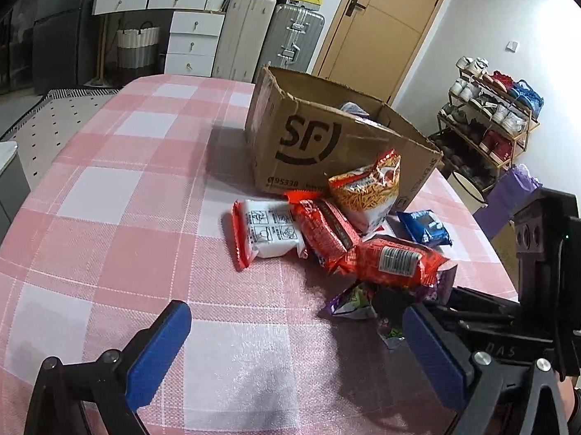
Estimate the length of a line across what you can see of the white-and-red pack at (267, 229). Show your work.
Actual size ≈ 5.7 cm
Opposite edges: (234, 236), (295, 224)
Size in the image = sqrt((295 - 234)^2 + (236 - 224)^2) = 62 px
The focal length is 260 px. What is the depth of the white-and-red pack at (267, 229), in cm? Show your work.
Depth = focal length * actual size / size in the image = 260 * 5.7 / 62 = 23.9 cm
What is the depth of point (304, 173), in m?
0.277
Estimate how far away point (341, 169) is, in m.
0.279
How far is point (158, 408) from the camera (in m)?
0.123
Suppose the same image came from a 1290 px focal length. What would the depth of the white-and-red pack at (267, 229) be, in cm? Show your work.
Depth = focal length * actual size / size in the image = 1290 * 5.7 / 62 = 118.6 cm
